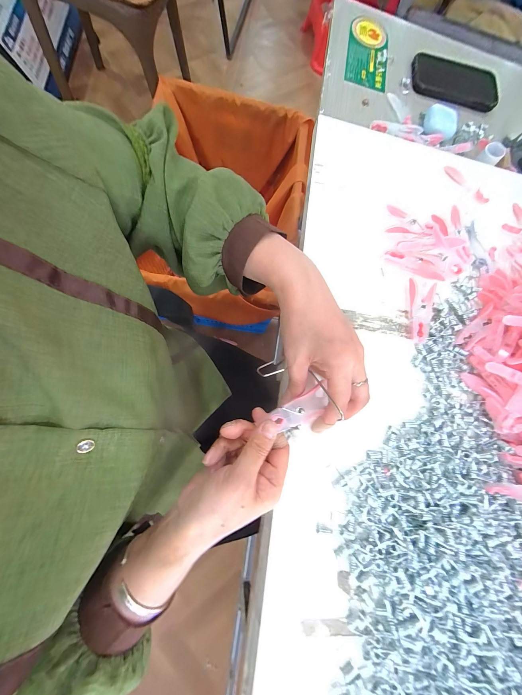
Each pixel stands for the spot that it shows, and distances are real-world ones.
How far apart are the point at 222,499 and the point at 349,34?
662 mm

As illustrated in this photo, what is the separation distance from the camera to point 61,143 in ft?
0.503

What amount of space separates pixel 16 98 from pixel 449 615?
49.9 cm

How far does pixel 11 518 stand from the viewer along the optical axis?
0.492 feet

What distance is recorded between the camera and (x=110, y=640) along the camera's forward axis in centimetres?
18.1

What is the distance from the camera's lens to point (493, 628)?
8.89 inches

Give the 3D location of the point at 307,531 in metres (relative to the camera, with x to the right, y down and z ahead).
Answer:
(0.048, 0.187, 0.248)

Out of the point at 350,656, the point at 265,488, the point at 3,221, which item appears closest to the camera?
the point at 3,221

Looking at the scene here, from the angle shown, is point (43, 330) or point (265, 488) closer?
point (43, 330)

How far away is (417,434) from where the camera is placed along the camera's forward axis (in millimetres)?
265

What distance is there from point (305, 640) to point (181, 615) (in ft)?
3.257

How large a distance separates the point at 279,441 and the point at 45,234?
24.2 cm

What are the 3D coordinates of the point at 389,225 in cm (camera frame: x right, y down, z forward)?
(16.1, -15.4, 30.7)

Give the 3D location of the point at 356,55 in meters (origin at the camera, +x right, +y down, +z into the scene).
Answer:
(0.151, -0.462, 0.386)

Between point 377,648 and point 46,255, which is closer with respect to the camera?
point 46,255

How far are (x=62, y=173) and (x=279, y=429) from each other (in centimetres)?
25.2

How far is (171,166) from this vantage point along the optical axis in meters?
0.231

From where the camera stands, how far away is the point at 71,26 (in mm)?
1003

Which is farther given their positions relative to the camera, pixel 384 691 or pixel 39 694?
pixel 384 691

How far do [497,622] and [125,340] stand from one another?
42.5cm

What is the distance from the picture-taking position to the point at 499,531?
24.6 centimetres

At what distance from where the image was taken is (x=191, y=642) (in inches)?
32.51

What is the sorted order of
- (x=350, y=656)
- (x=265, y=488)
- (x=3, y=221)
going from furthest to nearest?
(x=350, y=656) > (x=265, y=488) > (x=3, y=221)
